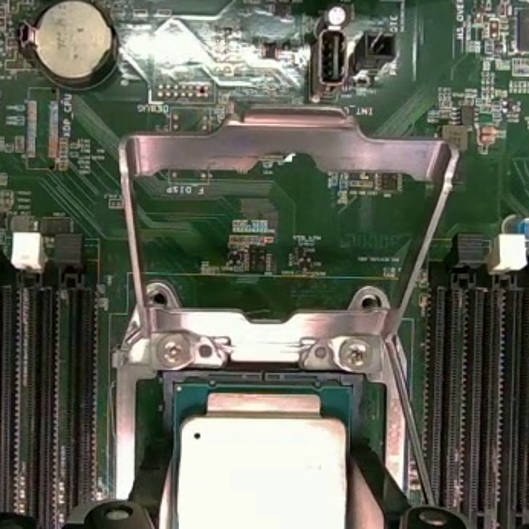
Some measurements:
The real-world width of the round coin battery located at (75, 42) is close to 2 cm.
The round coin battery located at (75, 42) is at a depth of 16 cm.
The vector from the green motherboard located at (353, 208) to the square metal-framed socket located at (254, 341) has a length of 4 cm.
